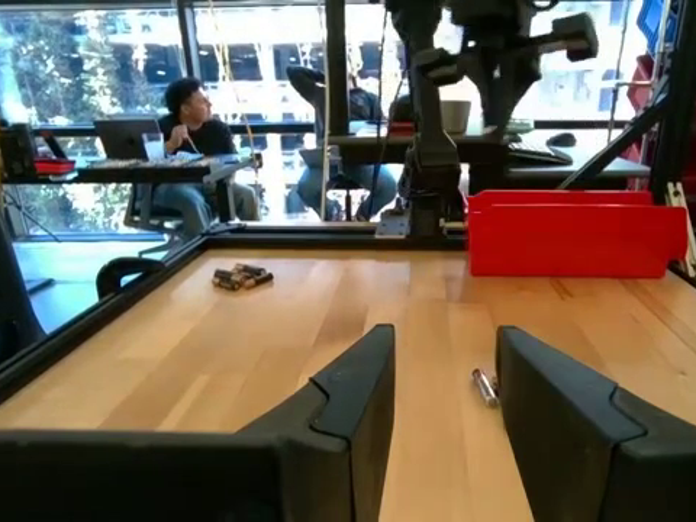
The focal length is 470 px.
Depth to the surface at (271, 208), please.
The surface at (271, 208) has a depth from the camera of 354.2 cm.
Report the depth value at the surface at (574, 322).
Looking through the camera, the surface at (574, 322) is about 49.0 cm away.
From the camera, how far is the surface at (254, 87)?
From the viewpoint of this photo, the surface at (254, 87) is 333.6 cm away.
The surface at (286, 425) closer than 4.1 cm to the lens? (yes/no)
no
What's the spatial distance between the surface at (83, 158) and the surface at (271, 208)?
distance from the surface at (83, 158) to the surface at (271, 208) is roughly 144.4 cm
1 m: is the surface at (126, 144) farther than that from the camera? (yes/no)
yes
